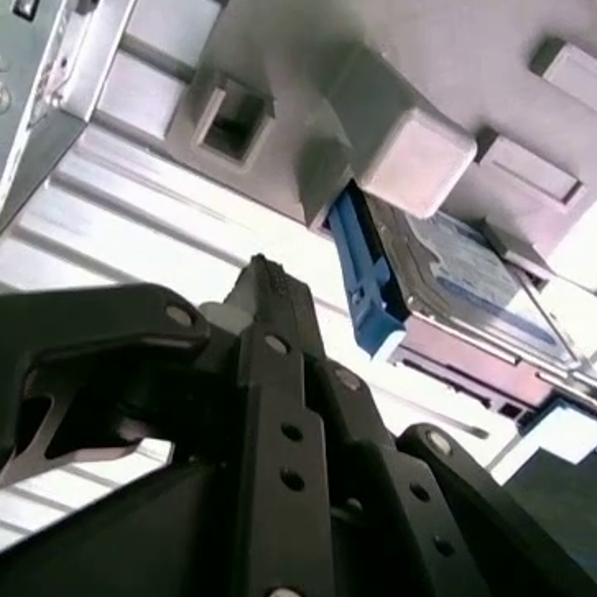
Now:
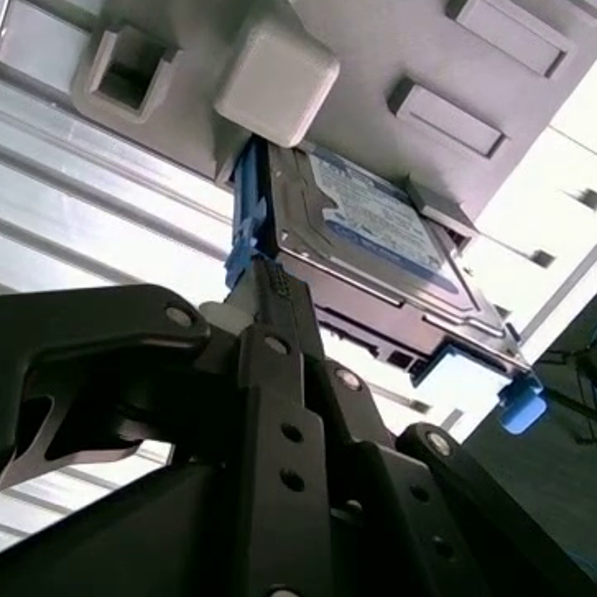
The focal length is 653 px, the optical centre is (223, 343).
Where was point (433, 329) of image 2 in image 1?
[544, 385]
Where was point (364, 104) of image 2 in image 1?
hidden
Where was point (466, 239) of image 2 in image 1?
[544, 281]
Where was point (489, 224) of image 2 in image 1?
[559, 263]
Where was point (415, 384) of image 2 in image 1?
[522, 433]
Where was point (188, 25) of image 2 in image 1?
[282, 78]
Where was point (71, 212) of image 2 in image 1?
[156, 250]
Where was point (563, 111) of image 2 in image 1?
out of view
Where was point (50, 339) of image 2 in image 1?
on the gripper
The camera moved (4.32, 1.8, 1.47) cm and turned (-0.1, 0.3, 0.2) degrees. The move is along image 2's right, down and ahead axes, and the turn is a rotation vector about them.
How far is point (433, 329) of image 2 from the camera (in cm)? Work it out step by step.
Match in image 1: (544, 385)
Lens distortion: small
Without the rotation = (544, 385) rotated by (0.1, -0.3, -0.2) degrees = (540, 383)
Shift in x = 540 - 433 = 107 px
Pixels from centre = 540 - 223 = 317 px
Depth = (focal length * move right - pixels from centre * move ahead) / shift = (653 * 4.32 - 317 * 1.47) / 107 = (2820.96 - 465.99) / 107 = 2354.97 / 107 = 22.0 cm
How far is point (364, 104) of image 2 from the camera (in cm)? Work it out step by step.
Match in image 1: hidden, so can't triangulate
Depth by eye ~ 31.5 cm
